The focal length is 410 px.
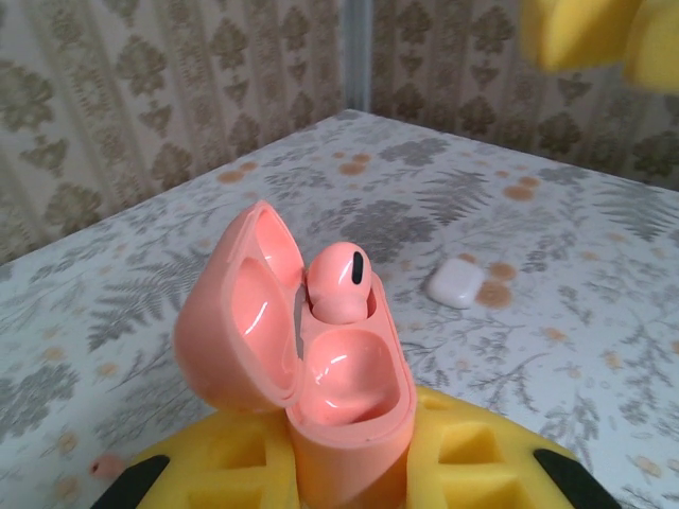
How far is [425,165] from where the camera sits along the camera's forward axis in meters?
0.63

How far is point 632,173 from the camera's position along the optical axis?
2.063 ft

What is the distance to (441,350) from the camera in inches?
13.92

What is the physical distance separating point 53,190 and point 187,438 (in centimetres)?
52.9

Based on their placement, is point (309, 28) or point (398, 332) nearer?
point (398, 332)

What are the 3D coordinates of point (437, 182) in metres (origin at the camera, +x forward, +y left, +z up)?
(0.589, -0.135, 0.103)

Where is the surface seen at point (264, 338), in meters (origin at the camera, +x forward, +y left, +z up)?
(0.068, 0.013, -0.014)

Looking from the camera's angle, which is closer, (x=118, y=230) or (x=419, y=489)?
(x=419, y=489)

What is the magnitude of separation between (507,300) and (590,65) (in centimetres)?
33.0

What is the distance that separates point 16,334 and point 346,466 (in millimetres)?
439

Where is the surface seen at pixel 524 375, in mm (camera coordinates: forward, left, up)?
(331, -146, -97)

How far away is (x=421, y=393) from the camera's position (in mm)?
82

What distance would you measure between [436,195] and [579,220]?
0.585 ft

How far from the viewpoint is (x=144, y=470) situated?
0.201ft

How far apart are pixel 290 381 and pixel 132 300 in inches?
15.78

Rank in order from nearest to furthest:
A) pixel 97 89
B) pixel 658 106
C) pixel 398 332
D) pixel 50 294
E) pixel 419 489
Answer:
pixel 419 489
pixel 398 332
pixel 50 294
pixel 97 89
pixel 658 106

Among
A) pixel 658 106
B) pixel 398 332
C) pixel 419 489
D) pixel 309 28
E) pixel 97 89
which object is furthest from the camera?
pixel 309 28

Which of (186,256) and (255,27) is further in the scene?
(255,27)

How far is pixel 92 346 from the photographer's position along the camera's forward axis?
36.4 cm

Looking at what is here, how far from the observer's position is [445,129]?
2.594ft

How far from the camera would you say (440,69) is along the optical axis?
0.73 meters

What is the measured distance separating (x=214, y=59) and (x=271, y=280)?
23.95 inches

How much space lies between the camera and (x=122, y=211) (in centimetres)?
55.1
